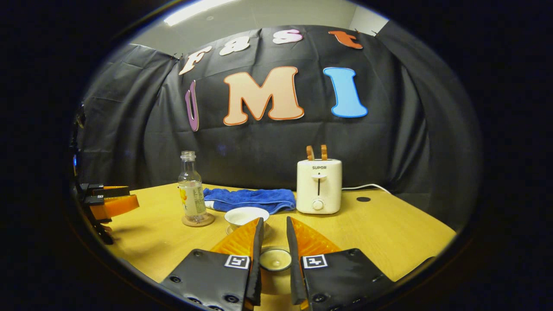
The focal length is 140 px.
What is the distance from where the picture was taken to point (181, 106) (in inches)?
27.89

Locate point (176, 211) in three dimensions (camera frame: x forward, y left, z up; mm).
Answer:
(330, 334, -195)

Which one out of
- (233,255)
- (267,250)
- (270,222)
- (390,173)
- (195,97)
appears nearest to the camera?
(233,255)

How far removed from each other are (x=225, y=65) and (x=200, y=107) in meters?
0.34

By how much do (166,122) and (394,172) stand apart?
1.43 metres

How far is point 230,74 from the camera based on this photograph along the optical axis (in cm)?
60.1

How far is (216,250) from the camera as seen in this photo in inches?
2.61

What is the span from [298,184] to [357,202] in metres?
0.24

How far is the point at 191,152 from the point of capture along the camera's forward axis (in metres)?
0.29

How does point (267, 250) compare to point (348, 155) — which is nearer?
point (267, 250)

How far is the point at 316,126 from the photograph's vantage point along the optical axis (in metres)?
0.55

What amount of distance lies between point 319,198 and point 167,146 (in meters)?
1.04

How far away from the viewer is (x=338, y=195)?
1.081 feet

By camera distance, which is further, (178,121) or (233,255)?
(178,121)

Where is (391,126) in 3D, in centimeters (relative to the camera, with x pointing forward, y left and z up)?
(42.8, -49.9, 16.3)

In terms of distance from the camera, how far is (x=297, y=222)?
12.1cm

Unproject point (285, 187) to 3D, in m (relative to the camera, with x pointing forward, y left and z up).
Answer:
(0.642, -0.039, -0.152)

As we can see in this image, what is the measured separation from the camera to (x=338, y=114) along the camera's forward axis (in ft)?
1.68

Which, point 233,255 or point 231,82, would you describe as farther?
point 231,82

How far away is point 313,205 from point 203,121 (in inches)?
28.41

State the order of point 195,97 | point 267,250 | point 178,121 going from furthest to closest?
point 178,121, point 195,97, point 267,250

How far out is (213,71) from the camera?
62.5cm

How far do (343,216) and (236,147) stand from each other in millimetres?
564
